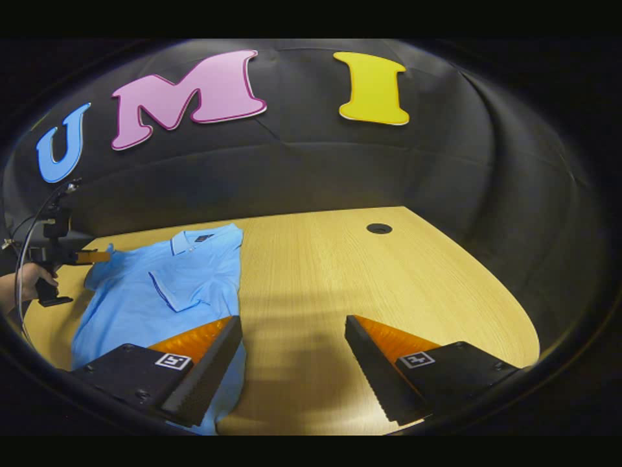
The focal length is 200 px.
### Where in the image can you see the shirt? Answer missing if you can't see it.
(208, 277)

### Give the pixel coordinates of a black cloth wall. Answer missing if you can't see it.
(297, 168)

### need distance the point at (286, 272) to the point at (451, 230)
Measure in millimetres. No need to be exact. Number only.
588

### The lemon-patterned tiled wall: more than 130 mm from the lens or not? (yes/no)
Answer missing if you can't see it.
missing

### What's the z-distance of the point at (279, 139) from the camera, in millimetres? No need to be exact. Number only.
380

